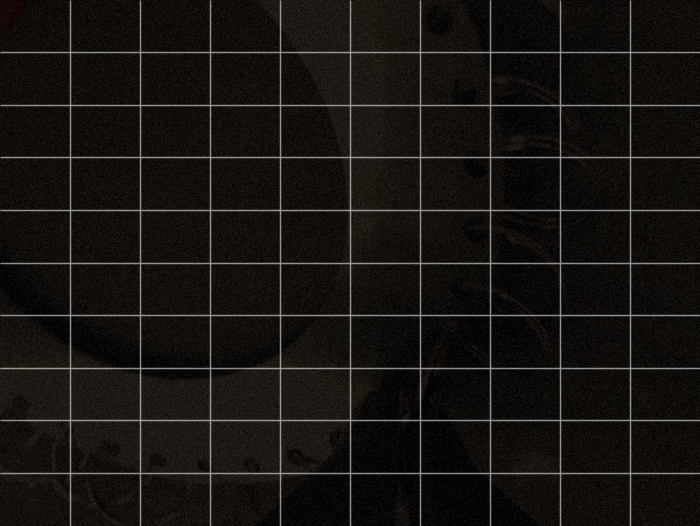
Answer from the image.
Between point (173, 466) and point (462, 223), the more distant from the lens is point (173, 466).
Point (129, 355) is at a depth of 172 mm.
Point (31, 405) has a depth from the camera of 183 mm.
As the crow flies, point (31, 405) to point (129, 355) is 31 mm.
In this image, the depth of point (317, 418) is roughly 159 mm.
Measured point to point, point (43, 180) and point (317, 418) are 73 mm apart.
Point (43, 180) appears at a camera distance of 161 mm.
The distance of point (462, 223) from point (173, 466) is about 90 mm.
